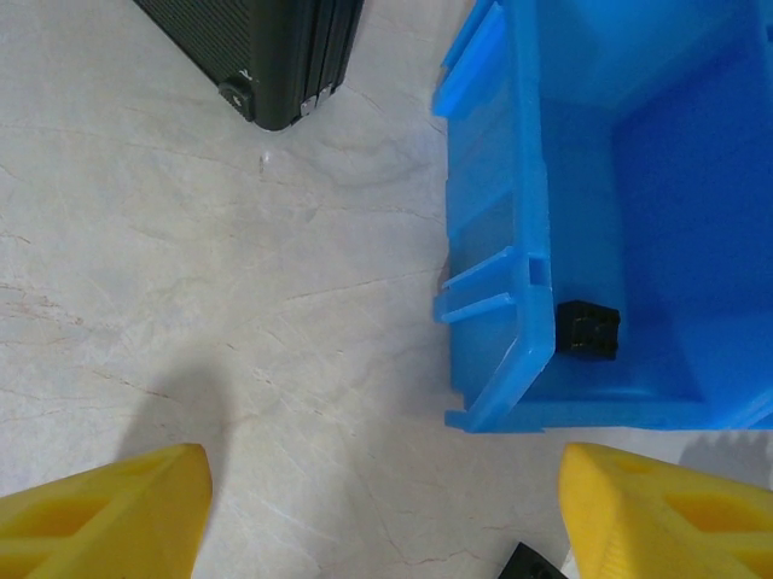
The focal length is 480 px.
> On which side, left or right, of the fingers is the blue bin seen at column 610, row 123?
The blue bin seen at column 610, row 123? right.
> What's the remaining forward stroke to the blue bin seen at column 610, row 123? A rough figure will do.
29cm ahead.
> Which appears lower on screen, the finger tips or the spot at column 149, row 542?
The spot at column 149, row 542 is lower in the shot.
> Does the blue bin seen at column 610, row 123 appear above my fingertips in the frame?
Yes.
